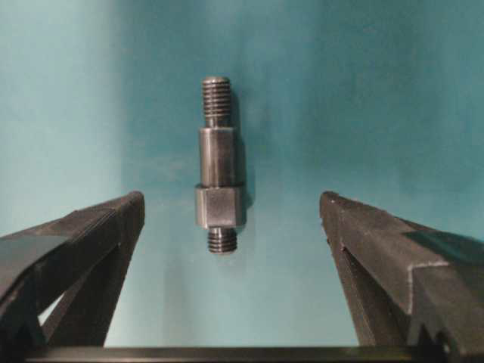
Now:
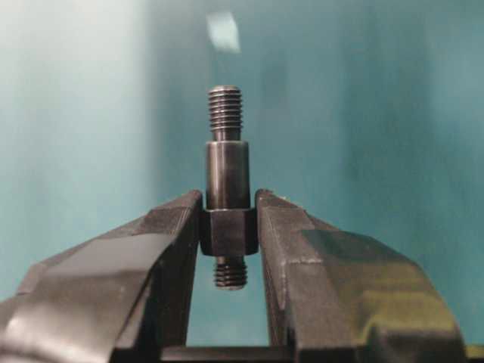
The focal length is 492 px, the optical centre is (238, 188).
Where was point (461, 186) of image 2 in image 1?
[464, 121]
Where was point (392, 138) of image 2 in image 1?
[397, 61]
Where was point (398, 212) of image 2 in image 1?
[390, 149]
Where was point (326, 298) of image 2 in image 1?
on the gripper
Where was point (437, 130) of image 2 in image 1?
[450, 53]
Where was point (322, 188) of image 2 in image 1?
[308, 120]
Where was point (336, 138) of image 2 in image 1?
[331, 58]
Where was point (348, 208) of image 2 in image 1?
[335, 144]
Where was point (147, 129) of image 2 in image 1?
[102, 39]
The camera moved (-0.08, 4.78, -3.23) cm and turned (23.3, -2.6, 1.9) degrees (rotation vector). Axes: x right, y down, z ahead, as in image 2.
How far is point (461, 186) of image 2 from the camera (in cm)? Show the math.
Match in image 1: (464, 121)
Lens distortion: small
Corrected for the turn = (464, 121) rotated by (-23.3, 2.6, -1.9) degrees = (499, 317)
Parallax in y = 317 - 186 = 131 px
Pixels from centre = 317 - 188 = 129 px
Depth = (focal length * move down - pixels from centre * move ahead) / parallax = (492 * 4.78 - 129 * (-3.23)) / 131 = (2351.76 - (-416.67)) / 131 = 2768.43 / 131 = 21.1 cm
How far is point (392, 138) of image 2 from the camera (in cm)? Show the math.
Match in image 1: (397, 61)
Lens distortion: small
Corrected for the turn = (397, 61) rotated by (-23.3, 2.6, -1.9) degrees = (417, 258)
Parallax in y = 258 - 138 = 120 px
Pixels from centre = 258 - 188 = 70 px
Depth = (focal length * move down - pixels from centre * move ahead) / parallax = (492 * 4.78 - 70 * (-3.23)) / 120 = (2351.76 - (-226.1)) / 120 = 2577.86 / 120 = 21.5 cm
